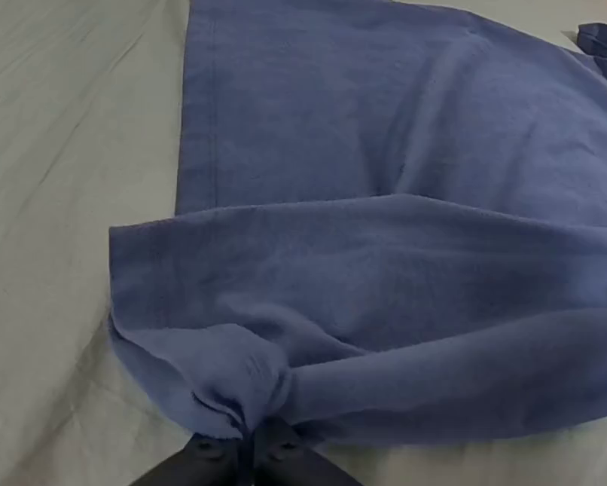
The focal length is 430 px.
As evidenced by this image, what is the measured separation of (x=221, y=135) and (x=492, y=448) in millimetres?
196

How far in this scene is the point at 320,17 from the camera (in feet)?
1.021

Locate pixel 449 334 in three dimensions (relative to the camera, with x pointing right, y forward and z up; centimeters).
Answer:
(6.0, 16.7, -3.7)

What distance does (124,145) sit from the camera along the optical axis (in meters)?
0.203

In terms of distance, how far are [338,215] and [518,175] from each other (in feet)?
0.442

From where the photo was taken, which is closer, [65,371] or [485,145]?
[65,371]

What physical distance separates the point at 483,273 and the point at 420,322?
42 millimetres

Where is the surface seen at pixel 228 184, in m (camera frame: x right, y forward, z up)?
(-0.035, 0.199, 0.028)

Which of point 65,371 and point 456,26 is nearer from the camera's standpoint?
point 65,371

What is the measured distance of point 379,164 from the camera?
226mm

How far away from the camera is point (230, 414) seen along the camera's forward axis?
0.106 meters

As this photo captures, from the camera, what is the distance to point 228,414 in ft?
0.347

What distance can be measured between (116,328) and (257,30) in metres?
0.236

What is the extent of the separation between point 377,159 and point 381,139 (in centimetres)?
1.7

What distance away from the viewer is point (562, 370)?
6.17 inches

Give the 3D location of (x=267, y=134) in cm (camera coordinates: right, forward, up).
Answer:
(-1.8, 22.3, 5.8)

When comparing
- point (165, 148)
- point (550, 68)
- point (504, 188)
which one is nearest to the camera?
point (165, 148)

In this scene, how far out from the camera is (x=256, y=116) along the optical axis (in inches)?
9.05

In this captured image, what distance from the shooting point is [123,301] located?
15.1 cm

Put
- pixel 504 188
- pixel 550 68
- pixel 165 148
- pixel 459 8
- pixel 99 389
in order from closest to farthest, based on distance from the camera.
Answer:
pixel 99 389 < pixel 165 148 < pixel 504 188 < pixel 550 68 < pixel 459 8

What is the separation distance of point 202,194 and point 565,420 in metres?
0.196

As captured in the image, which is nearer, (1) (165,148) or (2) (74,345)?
(2) (74,345)

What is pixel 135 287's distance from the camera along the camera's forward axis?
154 mm
